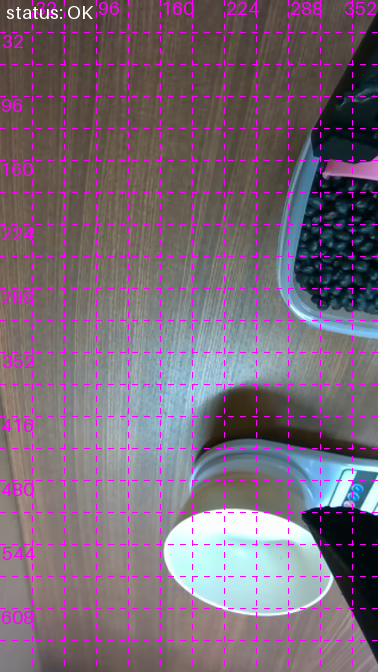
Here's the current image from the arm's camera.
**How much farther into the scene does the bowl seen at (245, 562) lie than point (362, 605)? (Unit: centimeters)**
Around 36.4 centimetres deeper.

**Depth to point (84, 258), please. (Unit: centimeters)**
About 35.6 centimetres from the camera.

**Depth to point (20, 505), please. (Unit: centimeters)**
Looks like 55.6 centimetres.

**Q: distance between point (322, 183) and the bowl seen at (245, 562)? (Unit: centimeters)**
It's about 40.9 centimetres.

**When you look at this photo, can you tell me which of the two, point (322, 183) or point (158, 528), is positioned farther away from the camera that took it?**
point (158, 528)

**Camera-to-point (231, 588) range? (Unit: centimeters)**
Somewhere near 41.4 centimetres.

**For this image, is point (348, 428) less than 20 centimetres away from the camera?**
No.

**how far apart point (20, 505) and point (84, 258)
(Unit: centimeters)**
That's roughly 41.4 centimetres.

